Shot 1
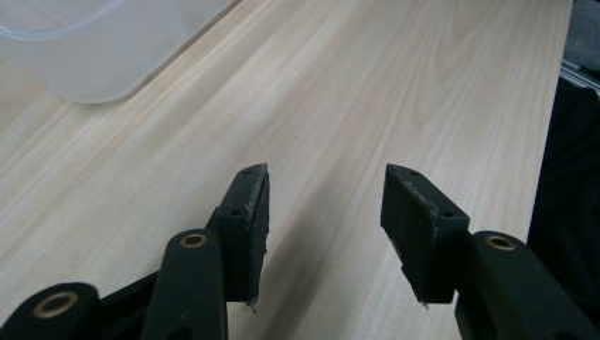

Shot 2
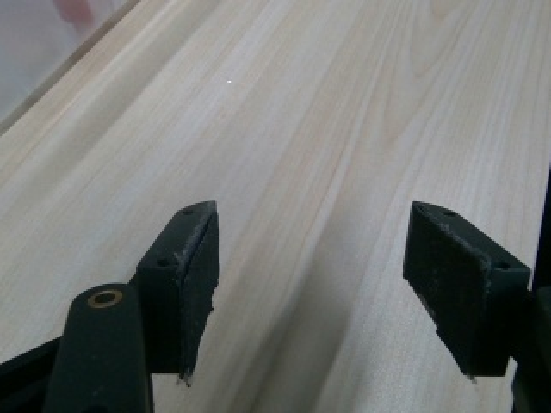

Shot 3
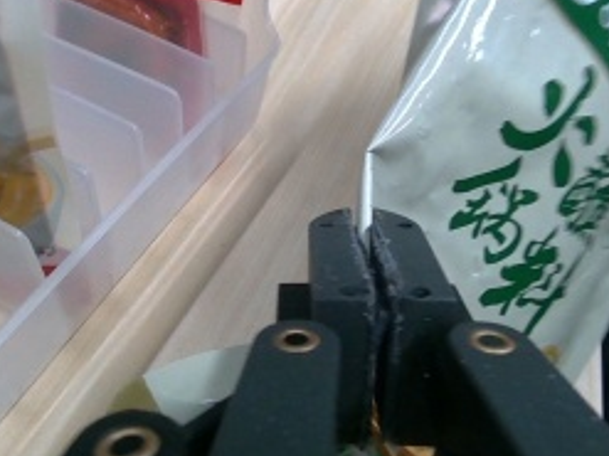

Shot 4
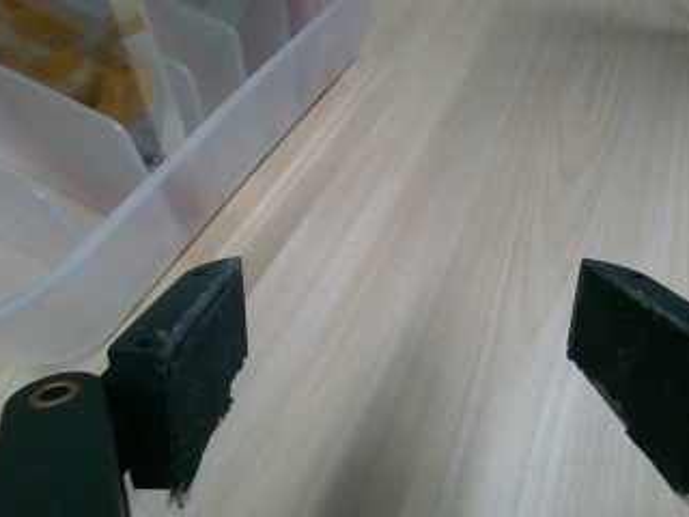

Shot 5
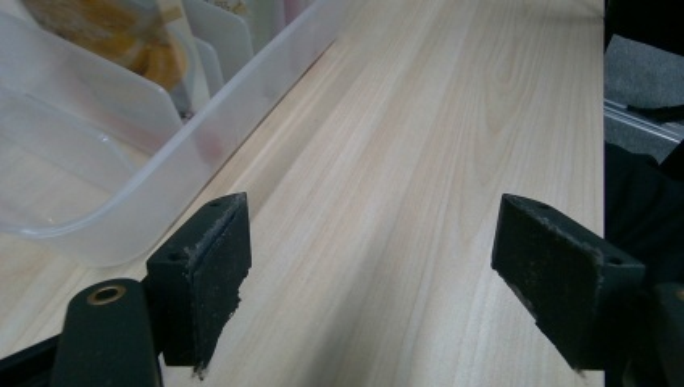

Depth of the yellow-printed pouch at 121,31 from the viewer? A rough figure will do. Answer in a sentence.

Relative to the camera, the yellow-printed pouch at 121,31 sits at a depth of 12 centimeters.

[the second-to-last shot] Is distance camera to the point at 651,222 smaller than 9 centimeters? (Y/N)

N

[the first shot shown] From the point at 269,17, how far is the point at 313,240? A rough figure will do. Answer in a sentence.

In the real scene, the point at 269,17 and the point at 313,240 are separated by 13 centimeters, point to point.

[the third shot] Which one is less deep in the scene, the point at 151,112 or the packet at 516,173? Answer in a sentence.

In the comparison between the point at 151,112 and the packet at 516,173, the closer to the camera is the packet at 516,173.

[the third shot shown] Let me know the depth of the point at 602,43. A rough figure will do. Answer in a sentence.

In camera coordinates, the point at 602,43 has a depth of 16 centimeters.

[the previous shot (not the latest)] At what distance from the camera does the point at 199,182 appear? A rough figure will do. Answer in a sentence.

The estimated depth of the point at 199,182 from the camera is 16 centimeters.

